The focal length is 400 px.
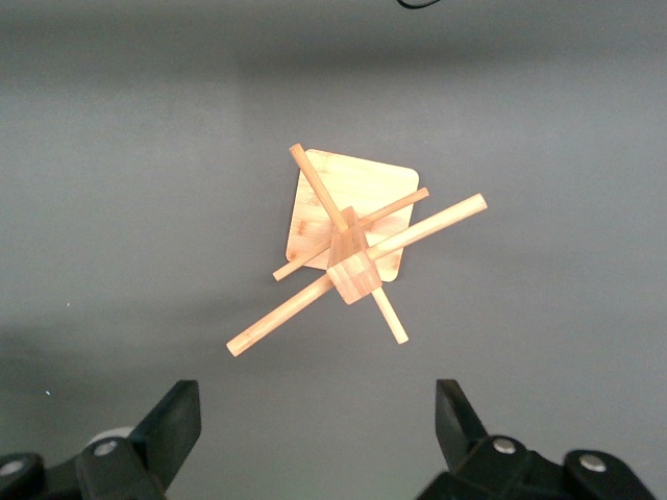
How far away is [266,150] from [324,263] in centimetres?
17.7

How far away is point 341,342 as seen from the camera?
605mm

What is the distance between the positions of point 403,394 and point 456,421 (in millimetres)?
530

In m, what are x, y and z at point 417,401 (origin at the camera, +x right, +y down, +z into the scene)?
(0.124, 0.231, 0.619)

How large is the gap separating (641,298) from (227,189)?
0.622m

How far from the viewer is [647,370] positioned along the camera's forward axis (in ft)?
1.984

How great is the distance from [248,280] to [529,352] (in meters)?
0.434

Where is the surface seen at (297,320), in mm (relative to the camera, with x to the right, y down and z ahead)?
(-58, 102, 600)

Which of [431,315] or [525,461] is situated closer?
[525,461]

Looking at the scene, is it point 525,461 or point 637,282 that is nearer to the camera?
point 525,461

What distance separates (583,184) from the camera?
1.837ft

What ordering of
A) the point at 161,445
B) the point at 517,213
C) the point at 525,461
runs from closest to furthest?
the point at 525,461 → the point at 161,445 → the point at 517,213

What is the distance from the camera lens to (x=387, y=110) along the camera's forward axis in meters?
0.548

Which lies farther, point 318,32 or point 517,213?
point 517,213

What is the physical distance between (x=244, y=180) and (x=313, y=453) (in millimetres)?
436

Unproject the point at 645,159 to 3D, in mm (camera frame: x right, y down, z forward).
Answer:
(428, -127, 552)

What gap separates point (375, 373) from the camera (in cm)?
61.2

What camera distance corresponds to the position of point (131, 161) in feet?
1.854

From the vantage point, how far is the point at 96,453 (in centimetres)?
10.3

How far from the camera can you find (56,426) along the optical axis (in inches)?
25.03

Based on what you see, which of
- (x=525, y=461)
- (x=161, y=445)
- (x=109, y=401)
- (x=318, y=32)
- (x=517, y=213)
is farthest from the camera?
(x=109, y=401)

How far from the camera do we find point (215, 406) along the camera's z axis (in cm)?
62.6

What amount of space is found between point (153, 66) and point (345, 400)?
0.554m
